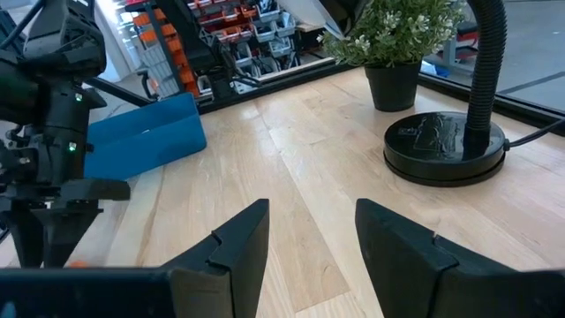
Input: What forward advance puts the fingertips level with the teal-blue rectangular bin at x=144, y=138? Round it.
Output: The teal-blue rectangular bin at x=144, y=138 lies ahead of the gripper tips, along the gripper axis, by 35cm.
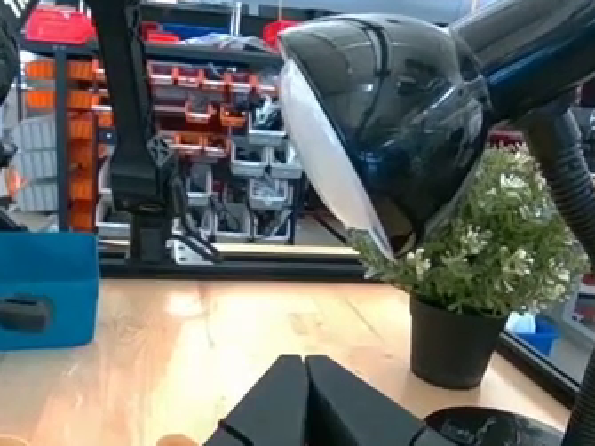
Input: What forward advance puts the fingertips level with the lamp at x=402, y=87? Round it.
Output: The lamp at x=402, y=87 lies ahead of the gripper tips, along the gripper axis, by 18cm.
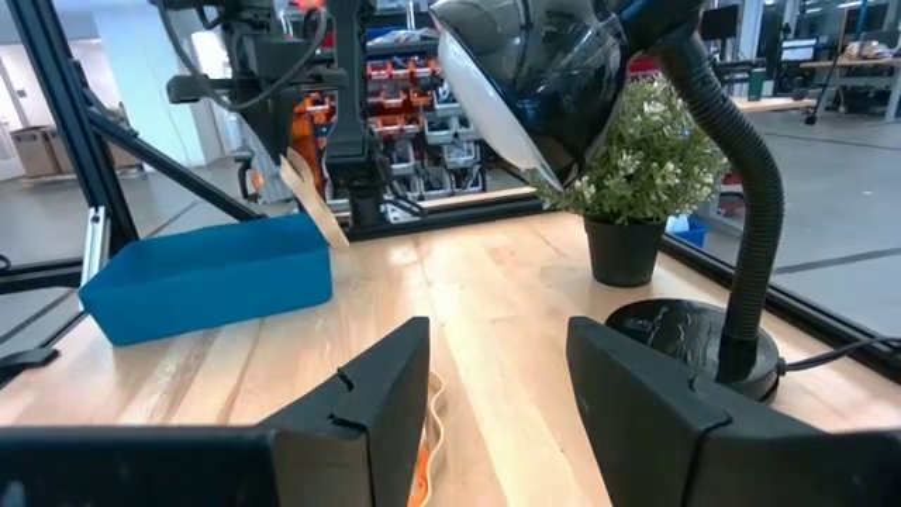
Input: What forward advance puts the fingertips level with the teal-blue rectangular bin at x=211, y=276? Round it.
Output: The teal-blue rectangular bin at x=211, y=276 lies ahead of the gripper tips, along the gripper axis, by 34cm.
